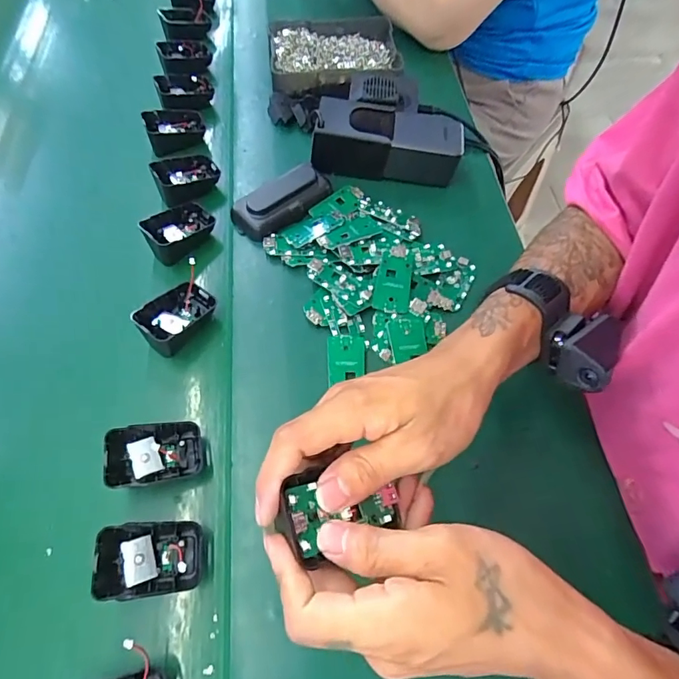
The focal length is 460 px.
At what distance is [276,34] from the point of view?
564 mm

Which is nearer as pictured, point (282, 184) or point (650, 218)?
point (650, 218)

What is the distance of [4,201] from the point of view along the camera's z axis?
0.50 m

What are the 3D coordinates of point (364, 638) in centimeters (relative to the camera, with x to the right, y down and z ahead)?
(0.9, 12.2, 20.0)

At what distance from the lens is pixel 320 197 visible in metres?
0.48

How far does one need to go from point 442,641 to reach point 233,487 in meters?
0.20

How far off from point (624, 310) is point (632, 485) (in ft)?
0.42

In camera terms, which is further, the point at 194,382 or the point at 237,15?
the point at 237,15

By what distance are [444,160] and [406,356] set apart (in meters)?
0.22

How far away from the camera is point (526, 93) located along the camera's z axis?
73.4 centimetres

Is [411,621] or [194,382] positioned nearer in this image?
[411,621]

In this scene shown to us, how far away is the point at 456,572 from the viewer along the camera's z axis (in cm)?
21.4

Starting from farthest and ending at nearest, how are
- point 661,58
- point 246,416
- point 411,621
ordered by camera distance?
point 661,58
point 246,416
point 411,621

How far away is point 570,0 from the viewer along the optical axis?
66.0 centimetres

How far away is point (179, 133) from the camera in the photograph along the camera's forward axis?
49.9 centimetres

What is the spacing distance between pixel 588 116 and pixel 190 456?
1.88 meters

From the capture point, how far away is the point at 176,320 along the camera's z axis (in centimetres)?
40.0

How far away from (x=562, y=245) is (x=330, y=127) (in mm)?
252

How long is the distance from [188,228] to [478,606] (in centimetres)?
39.1

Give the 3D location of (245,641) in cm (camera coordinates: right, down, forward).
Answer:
(-6.4, 19.9, 31.8)

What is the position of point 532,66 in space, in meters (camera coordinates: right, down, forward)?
(0.297, -0.424, 0.708)

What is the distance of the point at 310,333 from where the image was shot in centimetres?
41.7

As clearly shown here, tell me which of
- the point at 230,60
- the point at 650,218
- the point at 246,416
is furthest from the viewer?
the point at 230,60
